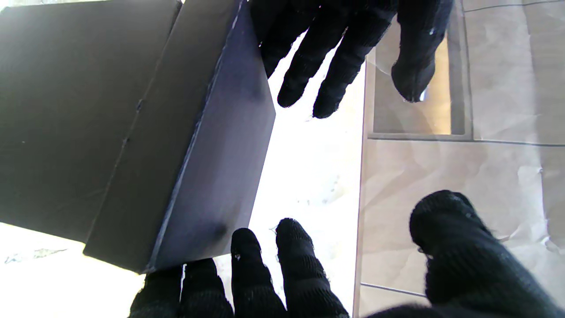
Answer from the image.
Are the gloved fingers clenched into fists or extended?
Extended
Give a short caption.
Black-gloved hands around a dark box
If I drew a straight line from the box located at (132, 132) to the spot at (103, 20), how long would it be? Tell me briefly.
That's roughly 6.2 centimeters.
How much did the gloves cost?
Can't tell from the photo
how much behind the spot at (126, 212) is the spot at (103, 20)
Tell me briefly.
2.8 centimeters, approximately.
